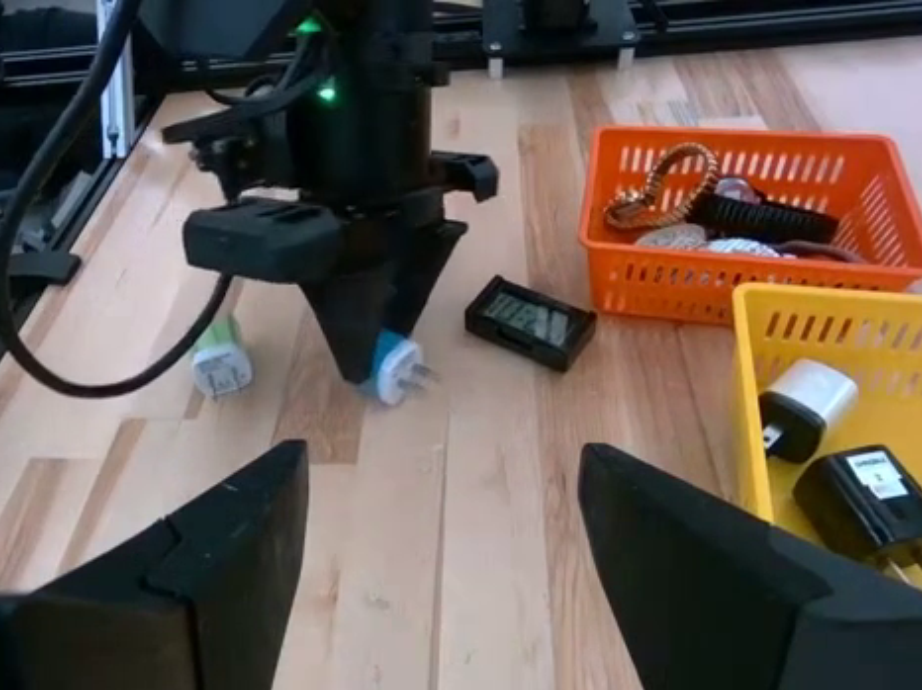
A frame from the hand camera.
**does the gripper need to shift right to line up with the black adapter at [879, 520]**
yes

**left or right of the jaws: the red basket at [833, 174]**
right

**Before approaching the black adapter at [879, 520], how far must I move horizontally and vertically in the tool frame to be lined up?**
right: 16.7 centimetres, then down: 8.0 centimetres

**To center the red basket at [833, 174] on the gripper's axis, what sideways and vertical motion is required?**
right: 23.3 centimetres, then up: 2.7 centimetres

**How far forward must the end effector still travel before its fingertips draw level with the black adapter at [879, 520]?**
9.9 centimetres

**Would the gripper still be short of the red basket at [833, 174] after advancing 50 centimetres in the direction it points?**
no

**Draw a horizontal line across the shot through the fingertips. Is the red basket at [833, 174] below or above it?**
above

